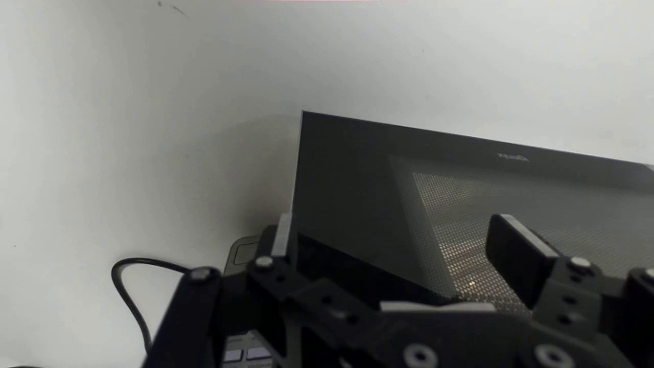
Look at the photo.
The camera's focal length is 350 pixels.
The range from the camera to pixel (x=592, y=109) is 308 millimeters.
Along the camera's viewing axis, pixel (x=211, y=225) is 384 millimeters out.
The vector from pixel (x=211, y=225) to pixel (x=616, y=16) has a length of 403 millimeters.
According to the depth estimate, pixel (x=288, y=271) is 108 millimeters from the camera.
